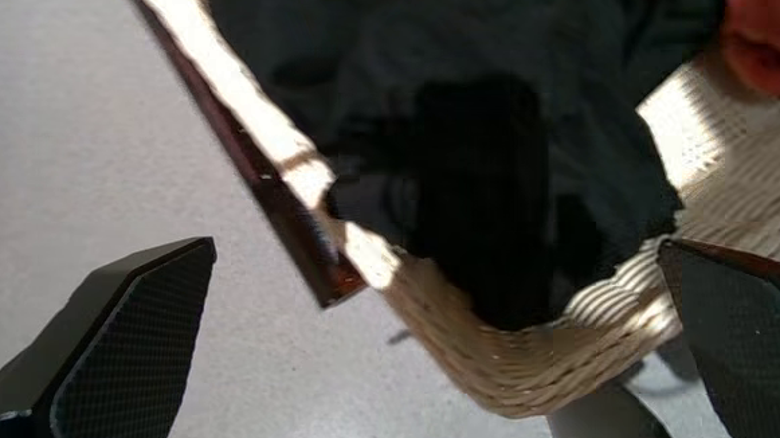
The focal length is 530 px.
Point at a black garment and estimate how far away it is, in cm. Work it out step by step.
Position in the image: (466, 65)
Endpoints: (211, 7), (662, 169)
Span in the image = sqrt((662 - 211)**2 + (169 - 7)**2) = 479 px
True span ~ 21.9 cm
Depth = focal length * true span / span in the image = 530 * 21.9 / 479 = 24.2 cm
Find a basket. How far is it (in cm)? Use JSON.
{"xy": [735, 149], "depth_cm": 25.6}
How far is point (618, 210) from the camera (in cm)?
23.0
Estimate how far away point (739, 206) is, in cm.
24.5
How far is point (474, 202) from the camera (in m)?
0.221
